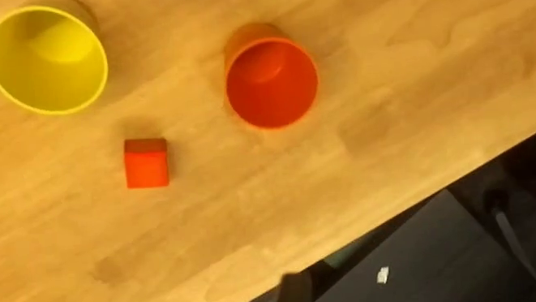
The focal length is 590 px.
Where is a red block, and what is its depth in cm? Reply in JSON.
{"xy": [147, 166], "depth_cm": 53.9}
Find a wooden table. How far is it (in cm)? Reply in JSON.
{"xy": [394, 193], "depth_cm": 67.1}
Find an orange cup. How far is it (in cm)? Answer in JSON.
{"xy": [272, 86], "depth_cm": 54.7}
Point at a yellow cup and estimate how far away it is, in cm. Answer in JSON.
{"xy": [46, 63], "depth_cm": 49.1}
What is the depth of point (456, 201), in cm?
101.8
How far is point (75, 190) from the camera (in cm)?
56.5
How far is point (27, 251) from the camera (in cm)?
58.6
